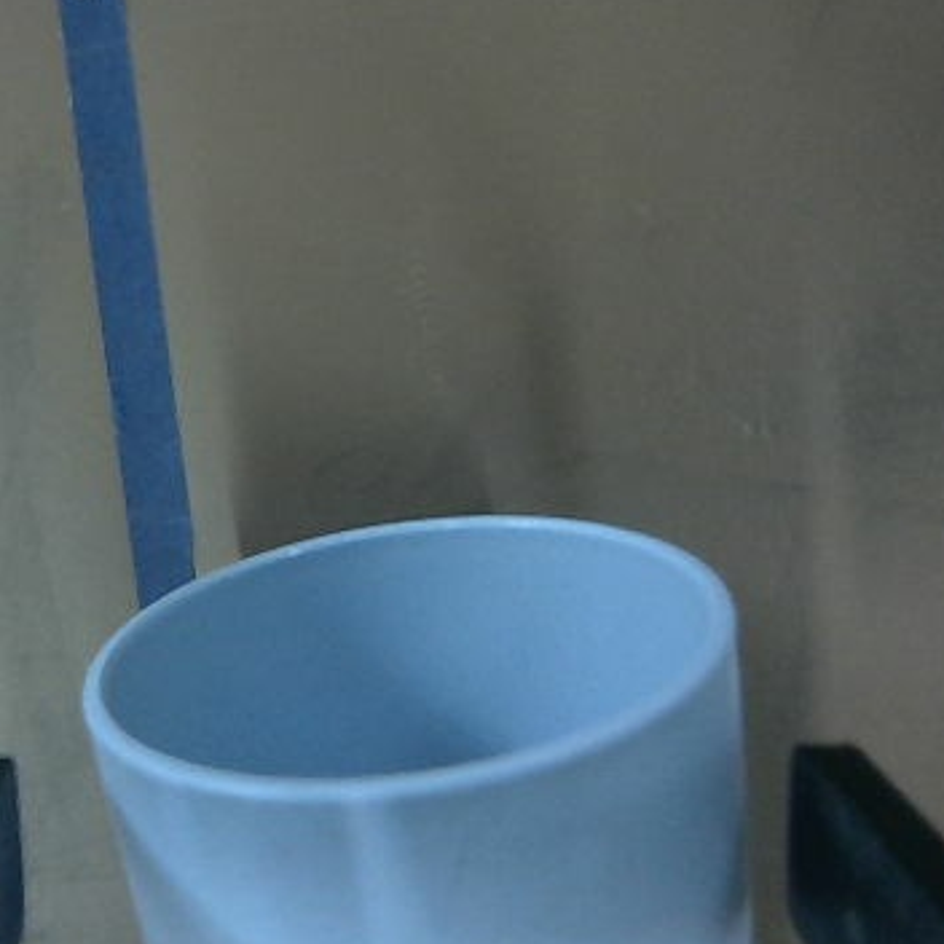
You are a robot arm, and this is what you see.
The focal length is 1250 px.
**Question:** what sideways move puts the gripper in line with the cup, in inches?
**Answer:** right by 0.2

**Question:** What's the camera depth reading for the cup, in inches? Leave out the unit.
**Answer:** 7.2

